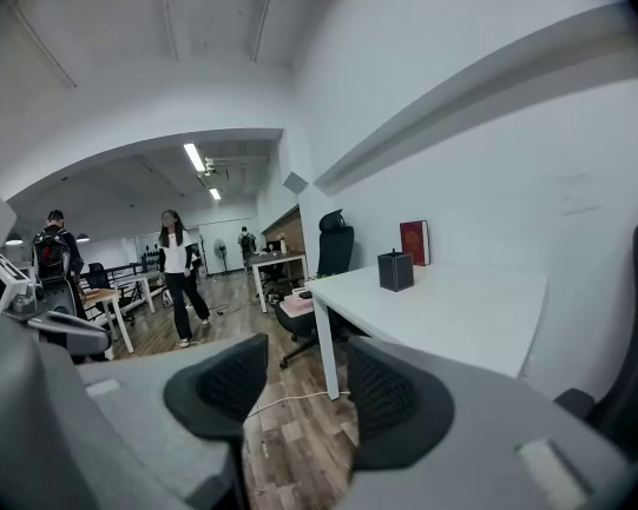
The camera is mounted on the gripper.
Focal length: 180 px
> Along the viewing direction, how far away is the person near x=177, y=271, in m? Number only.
1.744
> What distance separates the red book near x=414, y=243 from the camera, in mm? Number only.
846
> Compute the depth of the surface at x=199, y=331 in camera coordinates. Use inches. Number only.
76.5
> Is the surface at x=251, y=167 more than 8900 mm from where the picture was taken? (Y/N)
N.
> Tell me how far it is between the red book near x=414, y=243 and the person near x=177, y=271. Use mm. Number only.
2341
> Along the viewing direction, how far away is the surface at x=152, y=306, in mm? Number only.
2598
